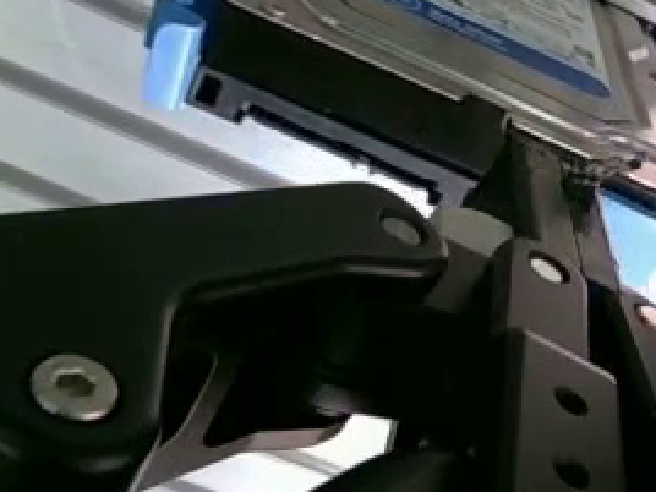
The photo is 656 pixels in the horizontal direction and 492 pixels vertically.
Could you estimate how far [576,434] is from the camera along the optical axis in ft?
0.28

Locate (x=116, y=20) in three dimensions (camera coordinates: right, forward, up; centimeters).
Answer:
(-7.0, 34.1, 7.6)

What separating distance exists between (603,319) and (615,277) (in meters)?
0.01

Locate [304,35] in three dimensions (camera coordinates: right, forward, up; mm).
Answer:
(-3, 171, 36)

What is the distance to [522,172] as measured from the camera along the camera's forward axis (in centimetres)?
14.8

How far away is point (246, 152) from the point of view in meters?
0.36

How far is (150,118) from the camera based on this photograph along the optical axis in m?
0.36

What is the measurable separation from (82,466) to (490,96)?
0.397 ft

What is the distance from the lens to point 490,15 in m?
0.21

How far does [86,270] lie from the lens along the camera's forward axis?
0.290 feet

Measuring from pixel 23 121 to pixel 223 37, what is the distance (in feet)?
0.70

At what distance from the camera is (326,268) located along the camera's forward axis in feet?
0.33

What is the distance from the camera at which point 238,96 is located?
0.588 feet

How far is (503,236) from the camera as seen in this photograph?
0.13 metres

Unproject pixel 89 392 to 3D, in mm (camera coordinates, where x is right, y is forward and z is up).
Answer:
(-18, 77, -11)

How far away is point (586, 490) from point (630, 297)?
0.05 meters
